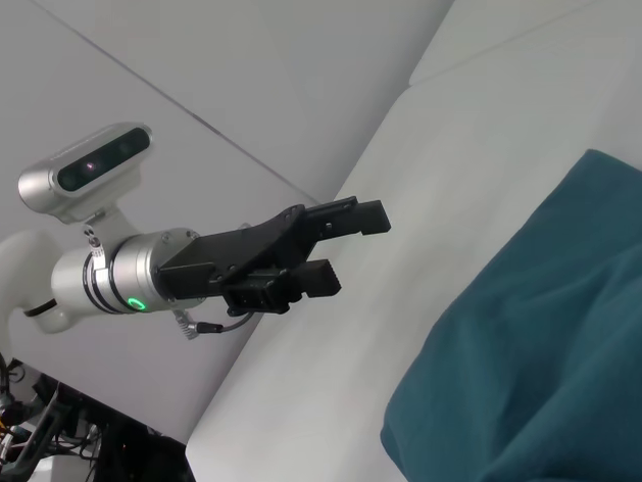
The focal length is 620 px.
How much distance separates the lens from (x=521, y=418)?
0.336m

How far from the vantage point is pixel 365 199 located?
775 millimetres

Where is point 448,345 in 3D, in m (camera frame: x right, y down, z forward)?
(0.085, 0.070, 0.414)

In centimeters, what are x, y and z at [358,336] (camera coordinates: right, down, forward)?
(3.5, 8.9, 57.4)

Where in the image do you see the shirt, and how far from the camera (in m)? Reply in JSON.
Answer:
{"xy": [538, 351], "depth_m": 0.354}

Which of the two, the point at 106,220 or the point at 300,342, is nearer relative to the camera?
the point at 106,220

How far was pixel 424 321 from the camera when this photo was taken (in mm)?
492

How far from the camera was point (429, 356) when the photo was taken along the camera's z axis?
1.372 feet

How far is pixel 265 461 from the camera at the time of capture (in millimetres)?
590

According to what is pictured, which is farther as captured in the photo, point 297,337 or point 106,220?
point 297,337

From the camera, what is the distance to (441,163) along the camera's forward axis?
2.094ft

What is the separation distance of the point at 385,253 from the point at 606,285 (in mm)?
303

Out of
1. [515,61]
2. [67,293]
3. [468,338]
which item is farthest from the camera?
[515,61]

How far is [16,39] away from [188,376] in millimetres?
491

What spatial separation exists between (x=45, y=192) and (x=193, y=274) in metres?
0.106

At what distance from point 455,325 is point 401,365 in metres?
0.076

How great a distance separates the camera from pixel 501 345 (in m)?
0.379

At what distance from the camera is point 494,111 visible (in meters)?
0.602

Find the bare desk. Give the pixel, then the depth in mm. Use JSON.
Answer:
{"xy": [334, 373], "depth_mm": 572}
